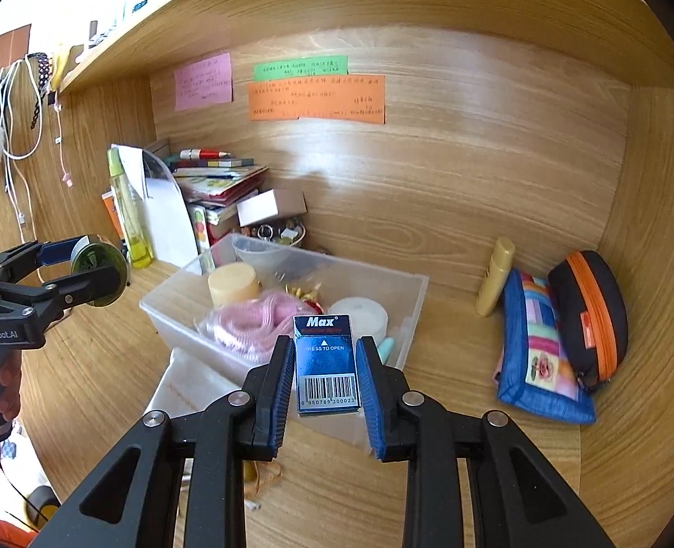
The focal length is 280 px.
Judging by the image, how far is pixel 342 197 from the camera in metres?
0.386

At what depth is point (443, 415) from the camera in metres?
0.067

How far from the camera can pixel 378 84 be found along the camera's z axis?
0.921 feet

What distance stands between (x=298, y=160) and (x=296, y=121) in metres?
0.058

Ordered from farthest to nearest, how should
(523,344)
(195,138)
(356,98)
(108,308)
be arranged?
1. (195,138)
2. (108,308)
3. (356,98)
4. (523,344)

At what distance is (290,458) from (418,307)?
0.170 meters

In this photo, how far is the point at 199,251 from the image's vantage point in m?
0.389

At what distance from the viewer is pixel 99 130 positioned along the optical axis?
12.70 inches

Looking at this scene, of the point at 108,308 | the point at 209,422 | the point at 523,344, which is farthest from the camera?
the point at 108,308

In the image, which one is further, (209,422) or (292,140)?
(292,140)

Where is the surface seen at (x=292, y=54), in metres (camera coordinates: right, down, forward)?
(-0.054, -0.291, 0.288)

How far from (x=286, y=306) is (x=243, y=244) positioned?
124 mm

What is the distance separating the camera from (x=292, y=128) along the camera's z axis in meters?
0.356

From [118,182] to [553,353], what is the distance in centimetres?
60.2

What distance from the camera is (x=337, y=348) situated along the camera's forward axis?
117mm

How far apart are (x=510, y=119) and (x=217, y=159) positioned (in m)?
0.408

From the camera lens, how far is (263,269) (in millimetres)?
368

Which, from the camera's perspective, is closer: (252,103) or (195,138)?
(252,103)

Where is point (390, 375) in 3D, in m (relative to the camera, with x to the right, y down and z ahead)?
(0.018, 0.034, 0.091)

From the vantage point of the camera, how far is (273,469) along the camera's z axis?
187 mm

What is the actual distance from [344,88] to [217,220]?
243mm

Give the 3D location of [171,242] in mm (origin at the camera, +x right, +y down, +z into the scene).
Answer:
(-264, -51, 397)

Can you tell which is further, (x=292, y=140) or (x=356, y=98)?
(x=292, y=140)
